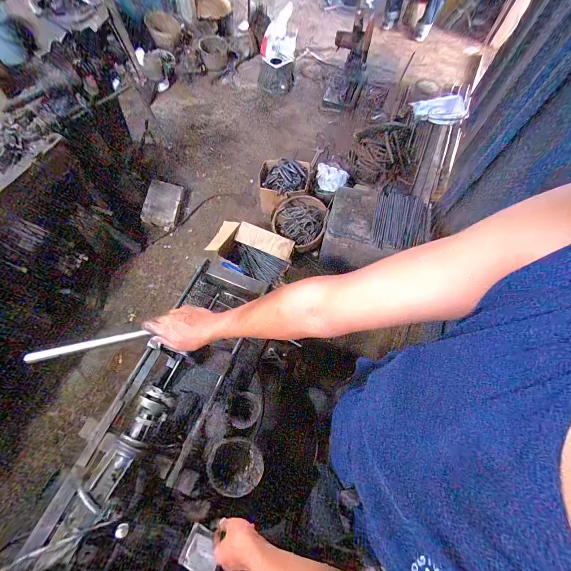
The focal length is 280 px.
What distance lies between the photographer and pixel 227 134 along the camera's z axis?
2.141 meters

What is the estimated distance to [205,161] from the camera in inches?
72.59

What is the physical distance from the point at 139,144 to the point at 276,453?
173.9 cm

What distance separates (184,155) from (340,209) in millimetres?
1142

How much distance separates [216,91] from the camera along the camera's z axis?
2.401 meters

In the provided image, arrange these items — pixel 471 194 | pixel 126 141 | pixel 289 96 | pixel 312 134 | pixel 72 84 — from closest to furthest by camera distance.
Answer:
1. pixel 72 84
2. pixel 471 194
3. pixel 126 141
4. pixel 312 134
5. pixel 289 96

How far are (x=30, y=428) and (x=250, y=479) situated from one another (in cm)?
114.3

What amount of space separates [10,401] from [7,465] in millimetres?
256

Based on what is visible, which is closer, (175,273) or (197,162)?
(175,273)

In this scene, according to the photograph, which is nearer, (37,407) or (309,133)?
(37,407)

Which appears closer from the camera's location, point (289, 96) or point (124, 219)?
point (124, 219)

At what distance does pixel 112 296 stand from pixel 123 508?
1109 mm

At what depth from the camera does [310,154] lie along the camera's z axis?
2191 millimetres

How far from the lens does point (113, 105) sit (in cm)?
136.9

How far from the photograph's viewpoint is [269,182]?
5.231 feet

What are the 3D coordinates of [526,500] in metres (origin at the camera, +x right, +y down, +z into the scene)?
(0.206, 0.183, 0.236)

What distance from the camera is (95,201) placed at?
1383mm

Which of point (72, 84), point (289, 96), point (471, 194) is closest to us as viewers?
point (72, 84)

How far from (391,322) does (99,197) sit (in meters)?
1.589

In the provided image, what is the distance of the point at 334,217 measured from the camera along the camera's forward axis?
4.407 feet

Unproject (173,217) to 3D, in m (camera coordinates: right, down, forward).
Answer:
(-0.682, -0.412, 1.680)

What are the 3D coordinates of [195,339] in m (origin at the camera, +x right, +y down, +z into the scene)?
(-0.165, 0.099, 0.505)

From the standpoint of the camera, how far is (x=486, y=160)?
1.243 meters
